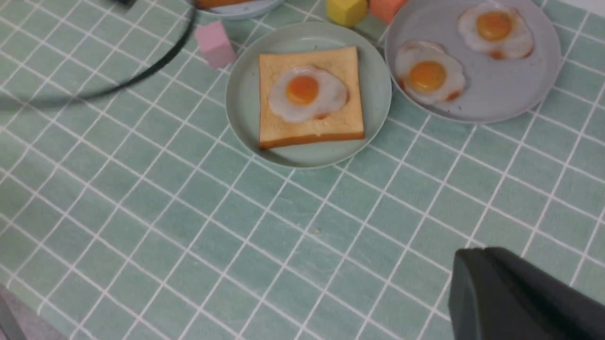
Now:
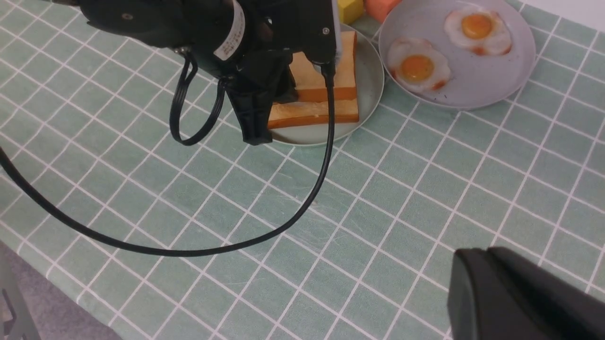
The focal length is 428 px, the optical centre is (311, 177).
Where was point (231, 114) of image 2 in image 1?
[226, 132]
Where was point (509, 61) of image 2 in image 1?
[530, 65]
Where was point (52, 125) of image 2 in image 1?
[38, 148]
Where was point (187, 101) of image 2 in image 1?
[179, 118]
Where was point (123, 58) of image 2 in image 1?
[110, 71]
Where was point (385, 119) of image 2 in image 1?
[394, 135]
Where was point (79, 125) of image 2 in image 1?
[66, 148]
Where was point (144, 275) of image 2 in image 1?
[139, 312]
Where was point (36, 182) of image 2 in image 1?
[24, 211]
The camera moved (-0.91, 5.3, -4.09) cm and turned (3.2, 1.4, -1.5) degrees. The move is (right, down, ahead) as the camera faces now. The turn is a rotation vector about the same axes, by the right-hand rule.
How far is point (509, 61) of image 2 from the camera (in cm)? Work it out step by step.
In image 1: (530, 65)
Lens distortion: small
Corrected for the turn = (530, 65) rotated by (-3.2, -1.4, 1.5) degrees = (517, 97)
Parallax in y = 97 - 61 = 36 px
Pixels from centre = 97 - 177 = -80 px
Depth = (focal length * move down - pixels from centre * move ahead) / parallax = (428 * 5.3 - (-80) * (-4.09)) / 36 = (2268.4 - 327.2) / 36 = 1941.2 / 36 = 53.9 cm
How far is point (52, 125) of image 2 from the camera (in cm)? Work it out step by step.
In image 1: (38, 148)
Lens distortion: small
Corrected for the turn = (38, 148) rotated by (-3.2, -1.4, 1.5) degrees = (24, 164)
Parallax in y = 164 - 125 = 39 px
Pixels from centre = 164 - 177 = -13 px
Depth = (focal length * move down - pixels from centre * move ahead) / parallax = (428 * 5.3 - (-13) * (-4.09)) / 39 = (2268.4 - 53.17) / 39 = 2215.23 / 39 = 56.8 cm
